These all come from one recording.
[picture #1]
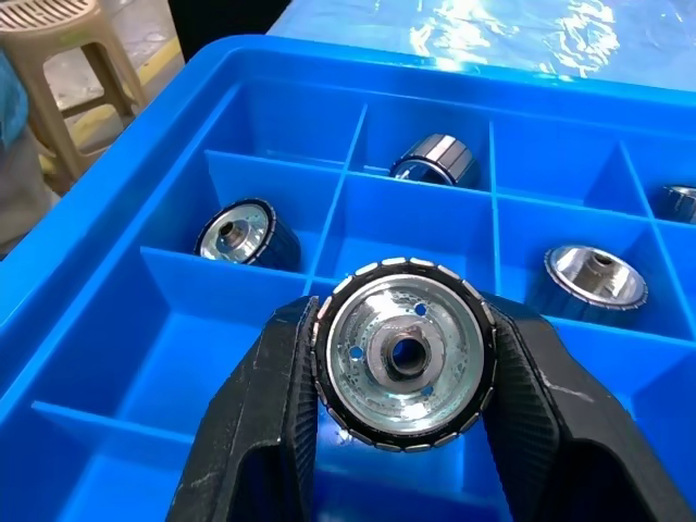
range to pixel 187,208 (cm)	15.2
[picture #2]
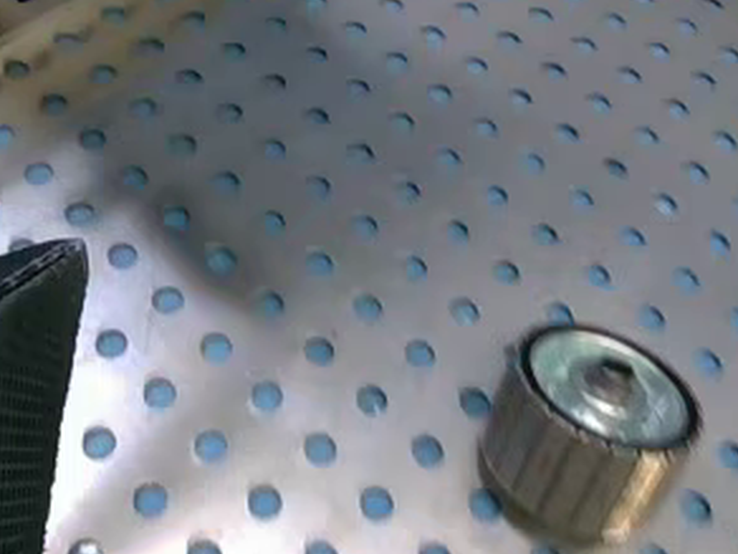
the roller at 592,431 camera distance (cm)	18.0
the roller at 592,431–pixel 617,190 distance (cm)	8.9
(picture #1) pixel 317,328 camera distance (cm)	8.4
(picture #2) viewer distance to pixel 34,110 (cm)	23.3
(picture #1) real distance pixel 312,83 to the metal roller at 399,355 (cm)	13.4
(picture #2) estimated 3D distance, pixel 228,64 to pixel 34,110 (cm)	5.0
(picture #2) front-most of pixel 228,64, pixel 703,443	pixel 703,443
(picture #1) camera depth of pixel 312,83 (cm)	17.7
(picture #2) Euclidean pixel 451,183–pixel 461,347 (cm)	4.4
